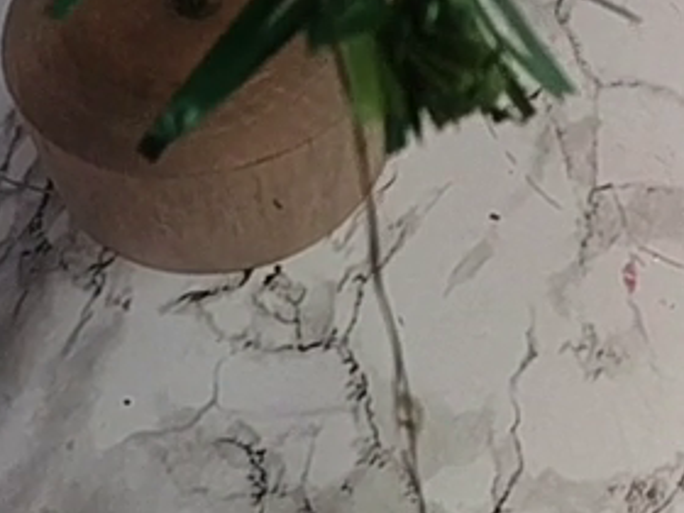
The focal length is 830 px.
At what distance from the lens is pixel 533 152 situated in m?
0.243

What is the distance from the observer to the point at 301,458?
7.96 inches

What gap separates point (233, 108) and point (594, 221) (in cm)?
11.1

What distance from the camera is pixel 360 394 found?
0.687ft

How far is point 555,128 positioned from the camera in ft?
0.812

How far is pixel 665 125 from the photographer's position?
0.248 metres

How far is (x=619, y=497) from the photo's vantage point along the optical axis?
0.641 feet

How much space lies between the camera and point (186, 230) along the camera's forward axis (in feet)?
0.672

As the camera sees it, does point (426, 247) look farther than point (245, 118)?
Yes

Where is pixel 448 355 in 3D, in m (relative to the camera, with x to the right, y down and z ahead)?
(0.028, 0.026, 0.214)

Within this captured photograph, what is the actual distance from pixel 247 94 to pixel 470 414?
0.318 feet

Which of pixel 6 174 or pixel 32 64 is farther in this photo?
pixel 6 174

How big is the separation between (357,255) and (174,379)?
0.199 ft

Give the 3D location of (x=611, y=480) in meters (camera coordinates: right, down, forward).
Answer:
(0.068, 0.058, 0.197)

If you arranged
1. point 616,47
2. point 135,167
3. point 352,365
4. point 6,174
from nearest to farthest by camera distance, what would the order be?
1. point 135,167
2. point 352,365
3. point 6,174
4. point 616,47

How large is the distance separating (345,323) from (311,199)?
0.034 m

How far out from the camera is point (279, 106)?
0.188 m

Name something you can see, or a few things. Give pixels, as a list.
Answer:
- thin pale strand (406, 421)
